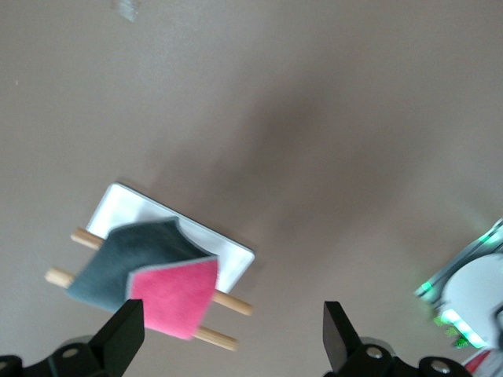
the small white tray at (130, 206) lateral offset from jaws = 17 centimetres left.
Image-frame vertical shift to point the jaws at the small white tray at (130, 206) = Up.
